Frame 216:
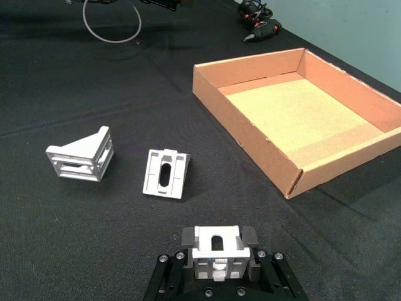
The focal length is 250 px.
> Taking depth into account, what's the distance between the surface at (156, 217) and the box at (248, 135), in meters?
The distance separating the surface at (156, 217) and the box at (248, 135) is roughly 0.123 metres.
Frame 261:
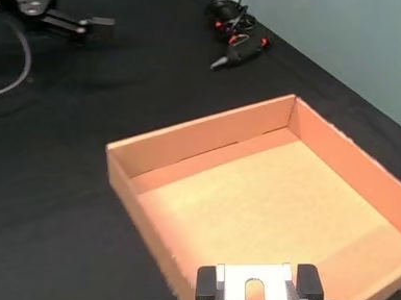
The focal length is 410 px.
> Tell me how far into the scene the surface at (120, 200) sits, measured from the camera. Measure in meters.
The surface at (120, 200) has a depth from the camera of 0.342 metres.
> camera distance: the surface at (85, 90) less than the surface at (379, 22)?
yes
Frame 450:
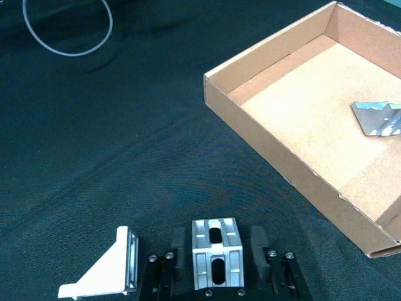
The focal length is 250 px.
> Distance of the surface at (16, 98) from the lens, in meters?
As far as I can tell, the surface at (16, 98) is 0.275 metres from the camera.
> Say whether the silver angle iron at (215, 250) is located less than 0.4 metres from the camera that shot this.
yes
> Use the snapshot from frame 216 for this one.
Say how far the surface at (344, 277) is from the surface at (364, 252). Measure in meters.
The 3D distance between the surface at (344, 277) and the surface at (364, 252) comes to 0.032 metres.
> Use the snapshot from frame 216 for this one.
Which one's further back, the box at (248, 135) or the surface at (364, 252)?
Ranking the box at (248, 135) and the surface at (364, 252) by depth, the farther comes out as the box at (248, 135).
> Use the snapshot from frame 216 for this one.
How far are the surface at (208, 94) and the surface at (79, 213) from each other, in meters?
The surface at (208, 94) and the surface at (79, 213) sit about 0.194 metres from each other.
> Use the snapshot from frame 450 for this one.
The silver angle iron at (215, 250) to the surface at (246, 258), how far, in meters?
The surface at (246, 258) lies at a distance from the silver angle iron at (215, 250) of about 0.039 metres.
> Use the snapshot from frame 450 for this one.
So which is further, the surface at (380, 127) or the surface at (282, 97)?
Of the surface at (380, 127) and the surface at (282, 97), the one with the larger depth is the surface at (282, 97).
